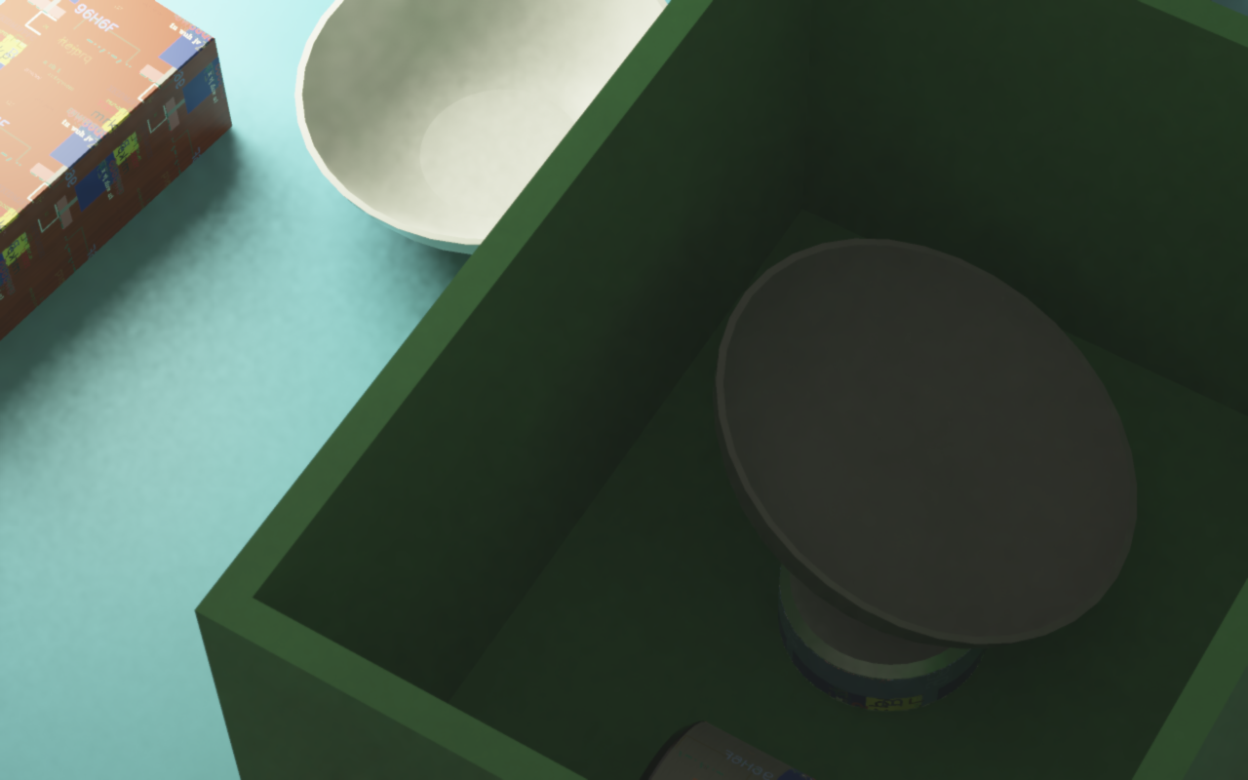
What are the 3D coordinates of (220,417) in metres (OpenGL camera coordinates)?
(-0.170, -0.012, -1.311)

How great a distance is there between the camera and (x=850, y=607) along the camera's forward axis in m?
1.135

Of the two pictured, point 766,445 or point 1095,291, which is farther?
point 1095,291

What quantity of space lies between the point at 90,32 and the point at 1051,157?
16.59 inches

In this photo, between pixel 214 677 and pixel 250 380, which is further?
pixel 250 380

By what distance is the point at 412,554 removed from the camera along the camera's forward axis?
1.122 metres

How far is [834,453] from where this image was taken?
121.8 centimetres

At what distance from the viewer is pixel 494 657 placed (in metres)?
1.241

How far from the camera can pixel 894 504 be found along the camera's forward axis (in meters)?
1.216

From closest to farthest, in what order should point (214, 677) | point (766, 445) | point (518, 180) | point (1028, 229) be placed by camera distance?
point (214, 677), point (766, 445), point (1028, 229), point (518, 180)

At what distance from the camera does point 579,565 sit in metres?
1.264

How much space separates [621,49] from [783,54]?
0.157 m

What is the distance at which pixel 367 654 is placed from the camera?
3.692 ft

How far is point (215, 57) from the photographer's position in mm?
1355

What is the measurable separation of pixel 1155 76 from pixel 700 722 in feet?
0.971

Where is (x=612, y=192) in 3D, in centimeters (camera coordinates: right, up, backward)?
(-0.4, 7.2, -114.0)

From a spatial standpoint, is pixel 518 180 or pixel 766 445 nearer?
pixel 766 445

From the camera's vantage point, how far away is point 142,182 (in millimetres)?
1361

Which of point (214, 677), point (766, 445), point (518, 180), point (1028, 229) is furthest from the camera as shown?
point (518, 180)

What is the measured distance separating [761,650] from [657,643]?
0.042 m

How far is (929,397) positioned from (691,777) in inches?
8.21

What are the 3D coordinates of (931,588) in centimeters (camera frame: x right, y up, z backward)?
(11.9, -7.7, -120.1)

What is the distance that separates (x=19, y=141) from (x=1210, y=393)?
0.513m
